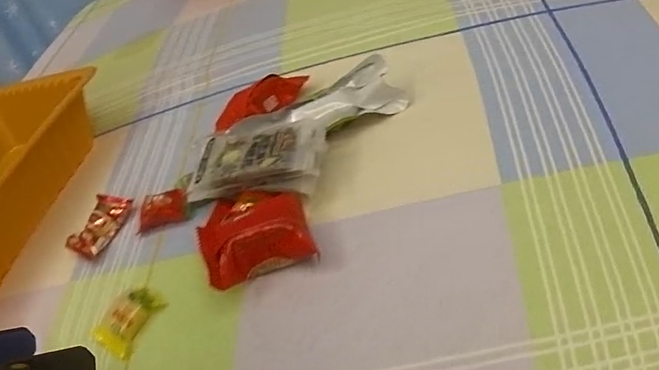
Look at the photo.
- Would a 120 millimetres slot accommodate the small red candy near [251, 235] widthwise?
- Yes.
